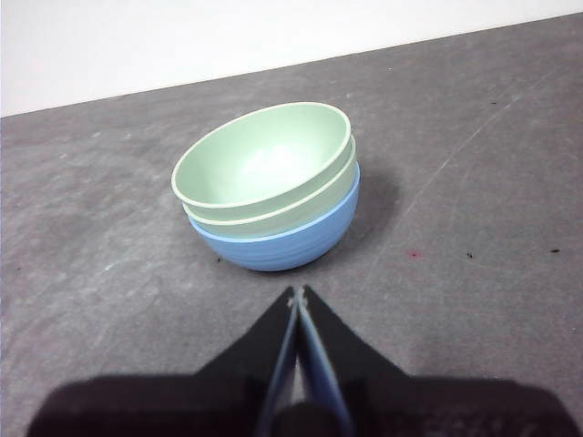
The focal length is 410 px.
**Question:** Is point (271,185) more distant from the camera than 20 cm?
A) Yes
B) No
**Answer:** A

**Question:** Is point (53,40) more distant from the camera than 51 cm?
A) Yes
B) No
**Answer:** A

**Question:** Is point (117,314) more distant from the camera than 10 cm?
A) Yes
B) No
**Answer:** A

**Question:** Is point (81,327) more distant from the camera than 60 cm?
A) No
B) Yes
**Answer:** A

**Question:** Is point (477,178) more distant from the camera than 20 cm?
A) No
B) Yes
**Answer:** B

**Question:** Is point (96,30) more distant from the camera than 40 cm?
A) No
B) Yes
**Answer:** B

